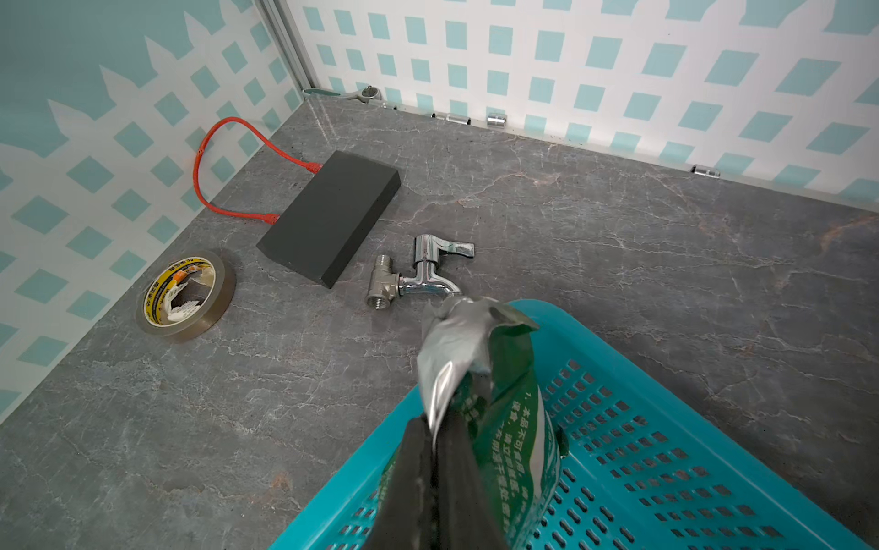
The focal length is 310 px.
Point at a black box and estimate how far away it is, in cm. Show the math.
Location: (333, 214)
Edge pixels: (291, 270), (368, 158)
Span in pixels = √((368 − 291)² + (270 − 158)²) = 136 px
Actual span ≈ 16.3 cm
Distance from the camera = focal length × actual span ÷ span in pixels = 310 × 16.3 ÷ 136 = 37.2 cm
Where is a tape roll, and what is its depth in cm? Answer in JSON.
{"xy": [186, 294], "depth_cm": 35.1}
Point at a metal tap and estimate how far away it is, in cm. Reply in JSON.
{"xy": [427, 285], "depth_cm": 31.4}
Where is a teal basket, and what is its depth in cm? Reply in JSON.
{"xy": [667, 429], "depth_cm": 16.1}
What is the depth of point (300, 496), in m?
0.253
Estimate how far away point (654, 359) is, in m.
0.271
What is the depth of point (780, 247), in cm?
30.7
